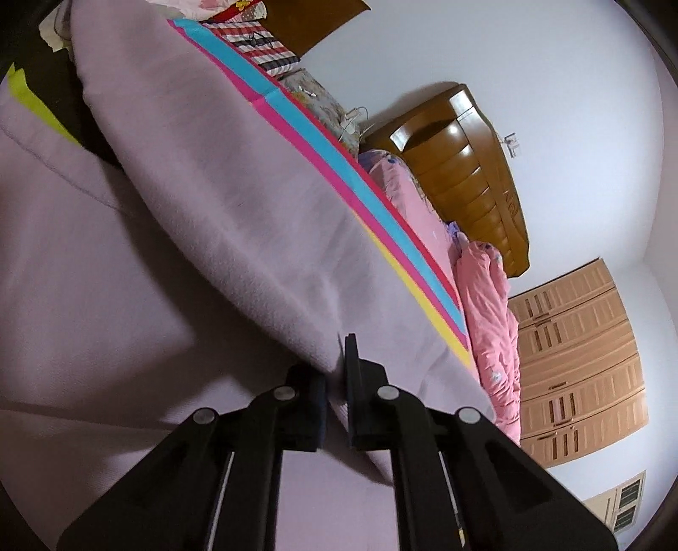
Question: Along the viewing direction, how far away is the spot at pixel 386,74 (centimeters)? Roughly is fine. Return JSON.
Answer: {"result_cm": 104}

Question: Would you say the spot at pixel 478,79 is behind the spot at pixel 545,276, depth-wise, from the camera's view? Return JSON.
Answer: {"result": false}

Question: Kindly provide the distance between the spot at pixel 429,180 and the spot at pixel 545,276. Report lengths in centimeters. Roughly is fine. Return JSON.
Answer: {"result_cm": 200}

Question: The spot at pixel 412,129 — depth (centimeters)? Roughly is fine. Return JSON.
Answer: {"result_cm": 119}

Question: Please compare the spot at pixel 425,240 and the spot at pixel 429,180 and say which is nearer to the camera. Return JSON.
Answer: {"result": "spot at pixel 425,240"}

